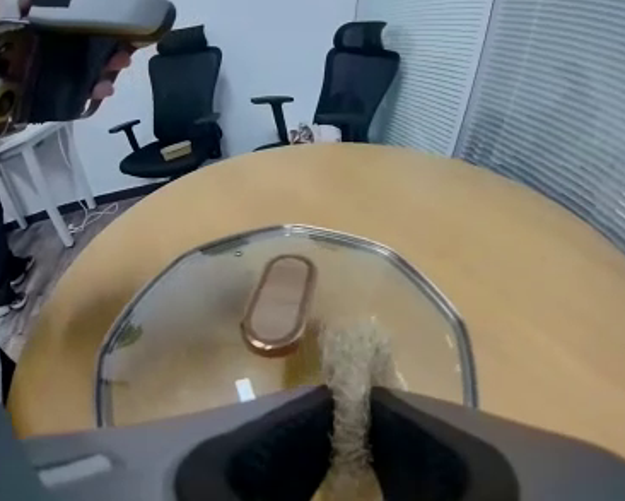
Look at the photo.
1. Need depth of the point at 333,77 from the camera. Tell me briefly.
4.5 feet, roughly.
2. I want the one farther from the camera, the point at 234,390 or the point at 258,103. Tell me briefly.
That's the point at 258,103.
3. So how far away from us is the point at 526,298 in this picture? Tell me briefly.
Around 0.8 feet.
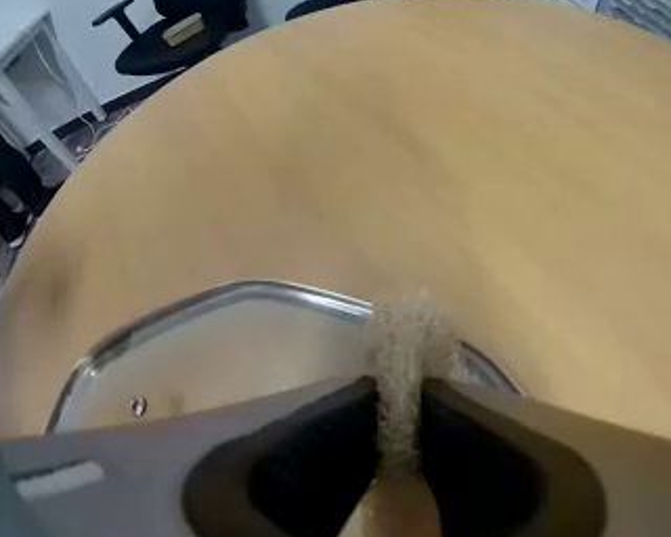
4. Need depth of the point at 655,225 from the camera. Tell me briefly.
0.5 feet, roughly.
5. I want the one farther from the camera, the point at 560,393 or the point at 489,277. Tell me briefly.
That's the point at 489,277.
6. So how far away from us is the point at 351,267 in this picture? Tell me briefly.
Around 0.6 feet.
